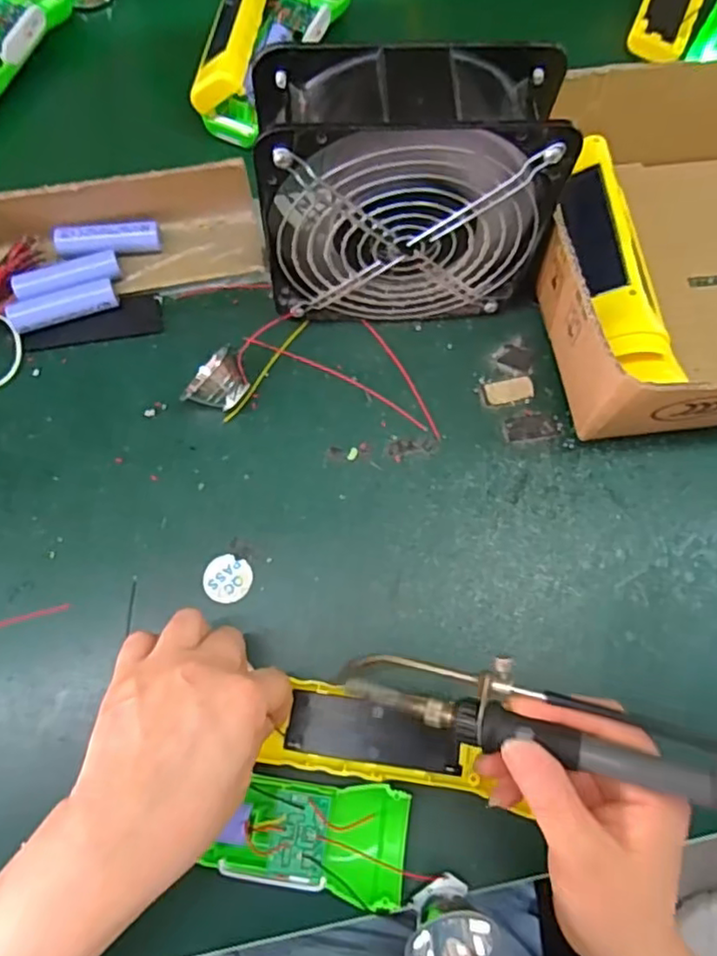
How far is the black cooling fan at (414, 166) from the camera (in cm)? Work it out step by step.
Edge pixels: (253, 149), (580, 149)
Physical size ≈ 18.0 cm
Apparent size = 580 - 253 = 327 px
Focal length ≈ 640 px
Distance from the camera = focal length * physical size / apparent size = 640 * 18.0 / 327 = 35.2 cm
